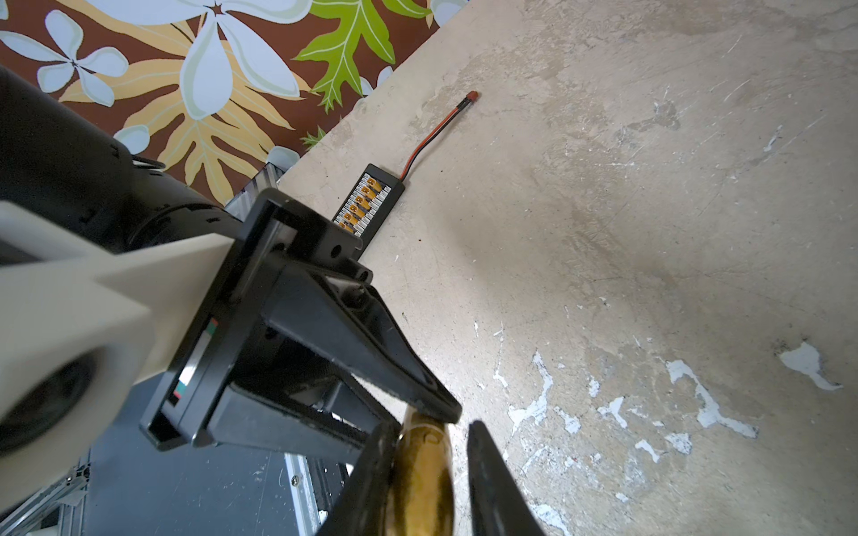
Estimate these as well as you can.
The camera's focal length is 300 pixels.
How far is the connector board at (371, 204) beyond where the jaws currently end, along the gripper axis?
0.338 metres.
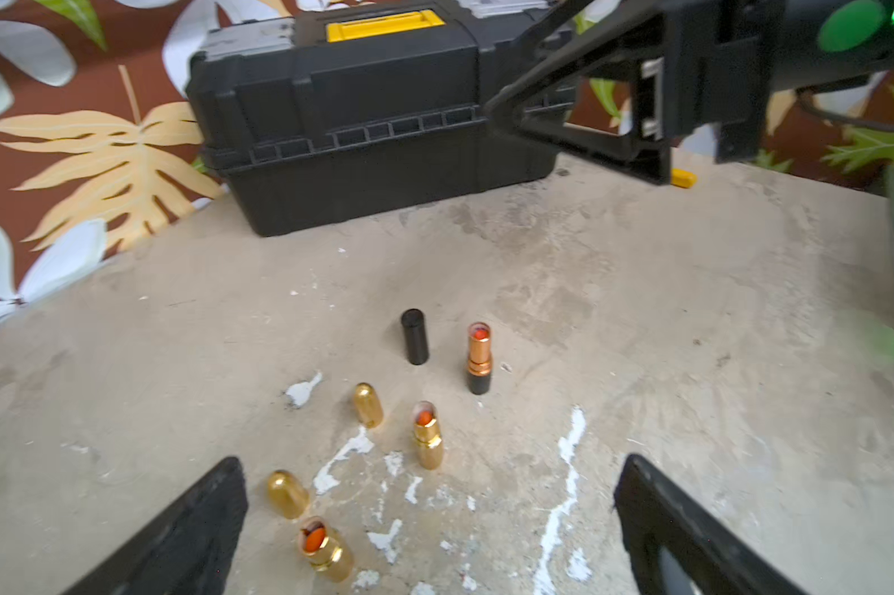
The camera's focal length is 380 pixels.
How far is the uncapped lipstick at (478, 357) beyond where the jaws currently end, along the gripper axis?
0.154 metres.
